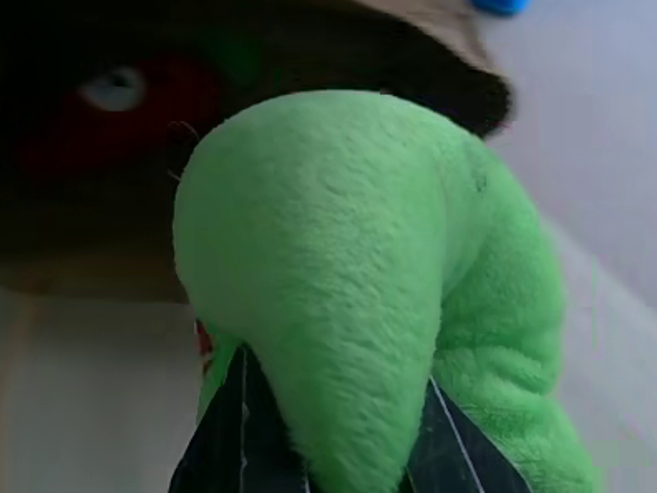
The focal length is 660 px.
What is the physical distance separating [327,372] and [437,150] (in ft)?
0.123

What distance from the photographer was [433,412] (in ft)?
0.225

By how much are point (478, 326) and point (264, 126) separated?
5.3 cm

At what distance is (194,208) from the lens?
0.275 ft

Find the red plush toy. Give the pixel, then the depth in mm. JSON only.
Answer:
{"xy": [131, 108], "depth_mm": 270}

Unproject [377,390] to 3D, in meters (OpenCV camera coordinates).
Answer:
(0.005, 0.014, 0.064)

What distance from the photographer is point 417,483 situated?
6.1 cm

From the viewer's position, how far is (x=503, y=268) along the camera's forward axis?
109 millimetres

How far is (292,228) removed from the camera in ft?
0.233

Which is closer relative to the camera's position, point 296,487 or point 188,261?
point 296,487

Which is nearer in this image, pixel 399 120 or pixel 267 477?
pixel 267 477

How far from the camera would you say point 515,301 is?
0.110m

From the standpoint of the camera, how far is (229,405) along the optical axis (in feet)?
0.219

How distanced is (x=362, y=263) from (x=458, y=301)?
1.78 inches

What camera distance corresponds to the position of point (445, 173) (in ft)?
0.291

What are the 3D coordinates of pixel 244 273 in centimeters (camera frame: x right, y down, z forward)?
(-0.9, 0.3, 7.3)
